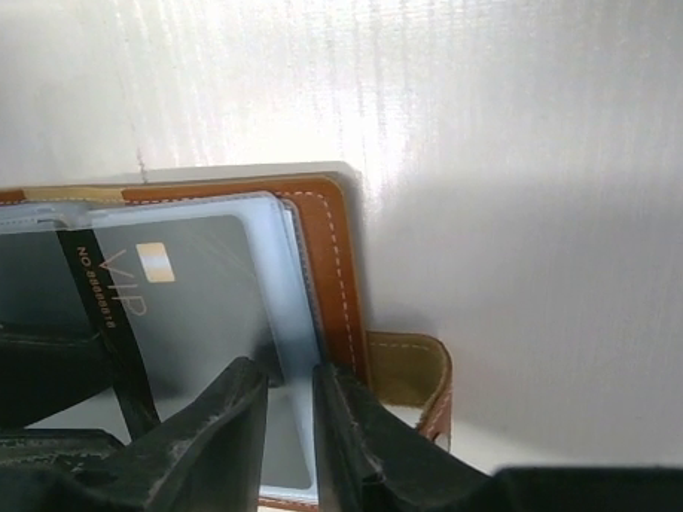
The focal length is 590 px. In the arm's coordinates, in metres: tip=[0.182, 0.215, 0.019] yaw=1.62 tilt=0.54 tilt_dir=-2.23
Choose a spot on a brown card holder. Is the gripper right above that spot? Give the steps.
Brown card holder: pixel (406, 366)
Going straight down, the gripper lands at: (292, 366)
Error right in the image ≈ 0.028 m
Error up in the image ≈ 0.006 m
Image right, in the arm's axes = (cos(yaw), sin(yaw)) = (cos(1.62), sin(1.62)) = (-0.049, 0.999)
Image up, in the arm's axes = (-sin(yaw), cos(yaw)) = (-0.999, -0.049)
Move = error right × image right + error up × image up = 0.028 × (-0.049, 0.999) + 0.006 × (-0.999, -0.049) = (-0.007, 0.028) m
New position = tip + move = (0.182, 0.215) + (-0.007, 0.028) = (0.175, 0.243) m
Length of the move = √((-0.007)² + 0.028²) = 0.029 m
Lined up (within 0.02 m)? 0.029 ≥ 0.02, so no
